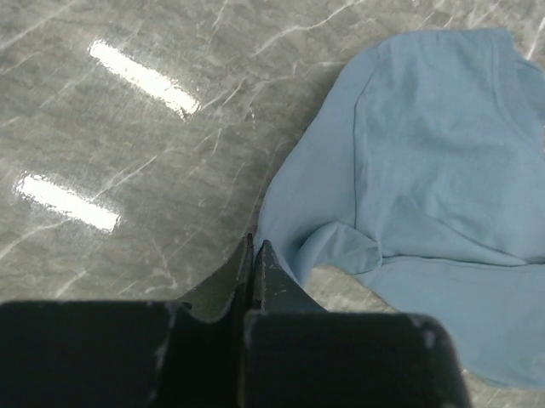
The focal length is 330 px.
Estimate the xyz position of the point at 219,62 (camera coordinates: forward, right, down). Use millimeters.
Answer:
(246, -39, -107)

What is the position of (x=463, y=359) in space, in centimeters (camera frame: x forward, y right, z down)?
(37.0, 21.6, 17.3)

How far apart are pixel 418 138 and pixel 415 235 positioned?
0.300 ft

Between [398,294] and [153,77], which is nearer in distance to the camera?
[153,77]

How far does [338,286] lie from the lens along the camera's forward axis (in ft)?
1.038

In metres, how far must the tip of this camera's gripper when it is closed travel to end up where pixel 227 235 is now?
0.127

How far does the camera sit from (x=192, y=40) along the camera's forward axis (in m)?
0.238

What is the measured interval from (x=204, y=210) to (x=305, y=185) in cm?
8.5

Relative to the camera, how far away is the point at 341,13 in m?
0.269

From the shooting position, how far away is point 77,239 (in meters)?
0.237

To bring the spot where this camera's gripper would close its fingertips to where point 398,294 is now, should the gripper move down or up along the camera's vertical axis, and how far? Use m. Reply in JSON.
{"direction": "down", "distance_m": 0.070}

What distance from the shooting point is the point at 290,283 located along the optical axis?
0.093 m

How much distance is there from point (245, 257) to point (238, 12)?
0.206m

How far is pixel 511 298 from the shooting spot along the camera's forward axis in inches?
14.41

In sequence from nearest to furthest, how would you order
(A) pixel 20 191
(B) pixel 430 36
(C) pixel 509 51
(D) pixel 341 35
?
(A) pixel 20 191
(D) pixel 341 35
(B) pixel 430 36
(C) pixel 509 51

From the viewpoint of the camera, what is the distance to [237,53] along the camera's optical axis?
24.9 cm

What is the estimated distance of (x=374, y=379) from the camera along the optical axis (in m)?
0.030

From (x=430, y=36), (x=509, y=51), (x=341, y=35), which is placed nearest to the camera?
(x=341, y=35)

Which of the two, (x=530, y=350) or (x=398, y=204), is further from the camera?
(x=530, y=350)

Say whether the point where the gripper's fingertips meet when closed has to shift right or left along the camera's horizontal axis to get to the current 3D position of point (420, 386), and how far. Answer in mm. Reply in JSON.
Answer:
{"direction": "right", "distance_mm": 19}

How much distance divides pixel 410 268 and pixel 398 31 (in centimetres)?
21.7

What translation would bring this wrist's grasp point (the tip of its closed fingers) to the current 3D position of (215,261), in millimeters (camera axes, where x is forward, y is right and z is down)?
(124, -39, 28)

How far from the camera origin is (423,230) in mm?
319

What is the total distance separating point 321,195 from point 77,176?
0.188 metres

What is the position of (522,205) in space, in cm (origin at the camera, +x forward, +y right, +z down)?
(35.1, 26.7, -0.1)

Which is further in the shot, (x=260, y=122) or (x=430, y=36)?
(x=430, y=36)

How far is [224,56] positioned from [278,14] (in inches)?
2.14
